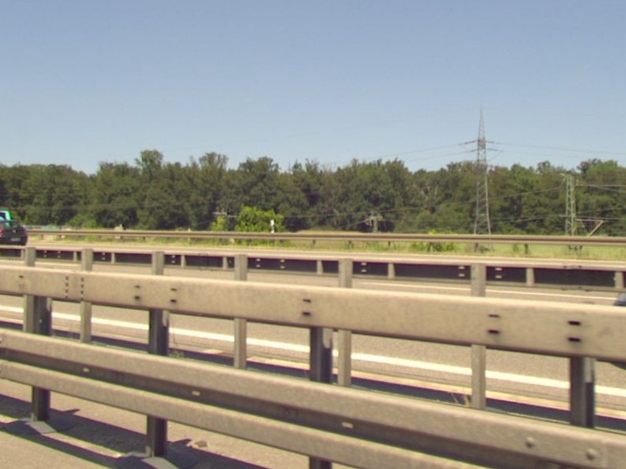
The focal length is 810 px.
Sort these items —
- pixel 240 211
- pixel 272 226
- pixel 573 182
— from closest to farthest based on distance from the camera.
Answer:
pixel 272 226 < pixel 240 211 < pixel 573 182

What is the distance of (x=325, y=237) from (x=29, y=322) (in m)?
22.4

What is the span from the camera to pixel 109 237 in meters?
44.5

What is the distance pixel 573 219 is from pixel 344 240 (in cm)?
3132

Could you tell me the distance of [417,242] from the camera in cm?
3159

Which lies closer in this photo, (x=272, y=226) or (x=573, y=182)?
(x=272, y=226)

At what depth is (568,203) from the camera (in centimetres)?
5995

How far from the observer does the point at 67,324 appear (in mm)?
12260

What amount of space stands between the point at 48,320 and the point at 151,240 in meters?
29.6

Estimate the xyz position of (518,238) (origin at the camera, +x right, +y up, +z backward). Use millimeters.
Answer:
(7340, -118, -28951)

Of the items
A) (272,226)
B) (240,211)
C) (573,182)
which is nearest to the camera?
(272,226)

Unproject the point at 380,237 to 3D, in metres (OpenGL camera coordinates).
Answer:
(2.73, -0.12, -32.77)

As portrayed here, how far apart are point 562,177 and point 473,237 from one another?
3395 centimetres

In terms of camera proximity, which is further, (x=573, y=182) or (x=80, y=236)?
(x=573, y=182)

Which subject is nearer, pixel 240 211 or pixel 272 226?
pixel 272 226

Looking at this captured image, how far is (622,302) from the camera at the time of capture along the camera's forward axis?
296cm

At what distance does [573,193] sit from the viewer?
2356 inches

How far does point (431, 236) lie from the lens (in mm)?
36454

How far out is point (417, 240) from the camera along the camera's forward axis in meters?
31.5

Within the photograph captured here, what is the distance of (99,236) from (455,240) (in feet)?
74.6

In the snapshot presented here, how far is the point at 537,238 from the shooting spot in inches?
1110

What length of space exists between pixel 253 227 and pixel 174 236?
4943 mm

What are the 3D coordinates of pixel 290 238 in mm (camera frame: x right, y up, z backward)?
(-1022, -143, -35726)
